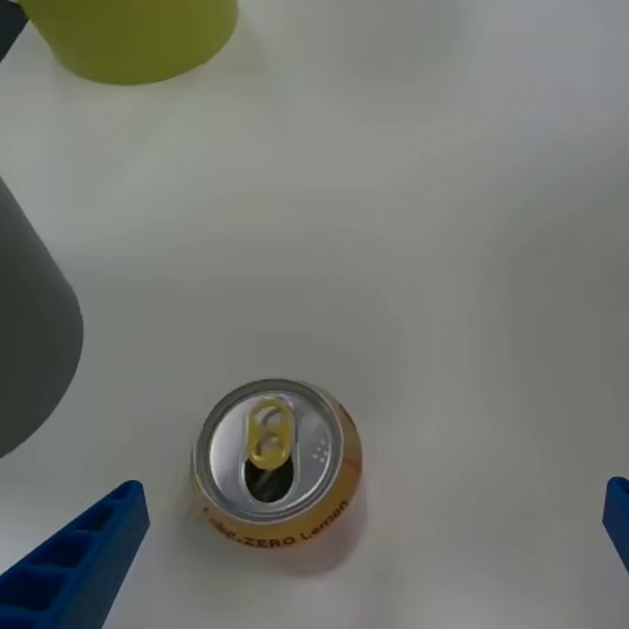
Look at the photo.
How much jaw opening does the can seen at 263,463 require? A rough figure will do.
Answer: 6 centimetres.
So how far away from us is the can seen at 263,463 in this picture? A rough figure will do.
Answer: 23 centimetres.
